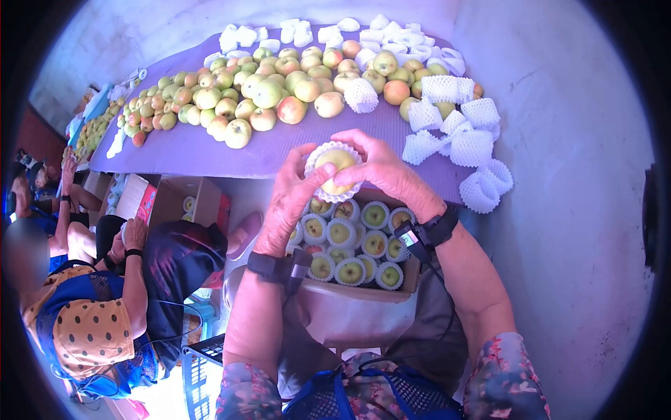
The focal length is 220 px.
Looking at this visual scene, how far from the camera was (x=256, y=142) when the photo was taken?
0.447m

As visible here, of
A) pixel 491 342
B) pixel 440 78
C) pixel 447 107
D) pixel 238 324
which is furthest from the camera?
pixel 447 107

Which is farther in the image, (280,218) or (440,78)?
(440,78)

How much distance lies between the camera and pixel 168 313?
0.397 metres

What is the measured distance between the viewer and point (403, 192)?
0.856ft

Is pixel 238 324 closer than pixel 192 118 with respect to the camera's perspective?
Yes

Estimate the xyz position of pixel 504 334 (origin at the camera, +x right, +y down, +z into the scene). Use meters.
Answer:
(0.204, 0.139, 0.165)

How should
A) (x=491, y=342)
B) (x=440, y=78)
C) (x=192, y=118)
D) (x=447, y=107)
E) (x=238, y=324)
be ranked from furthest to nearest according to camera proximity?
(x=192, y=118), (x=447, y=107), (x=440, y=78), (x=238, y=324), (x=491, y=342)

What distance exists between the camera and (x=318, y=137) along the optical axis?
1.445 feet

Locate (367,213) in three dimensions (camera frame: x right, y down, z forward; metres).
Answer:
(0.102, -0.013, 0.631)

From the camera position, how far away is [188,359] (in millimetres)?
432

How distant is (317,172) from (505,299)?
12.62 inches

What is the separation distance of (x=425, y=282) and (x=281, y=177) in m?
0.308

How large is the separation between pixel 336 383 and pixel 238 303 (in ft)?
0.581

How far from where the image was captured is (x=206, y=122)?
1.482 ft

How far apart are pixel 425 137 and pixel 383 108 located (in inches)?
5.77

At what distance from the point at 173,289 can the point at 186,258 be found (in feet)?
0.308

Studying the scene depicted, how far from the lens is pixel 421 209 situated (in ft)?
0.857

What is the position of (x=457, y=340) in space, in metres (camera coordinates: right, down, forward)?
(0.212, 0.209, 0.276)

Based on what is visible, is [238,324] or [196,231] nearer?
[238,324]

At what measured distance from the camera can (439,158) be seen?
40.0 cm

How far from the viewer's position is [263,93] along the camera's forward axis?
15.02 inches

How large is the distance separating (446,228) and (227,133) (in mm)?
456
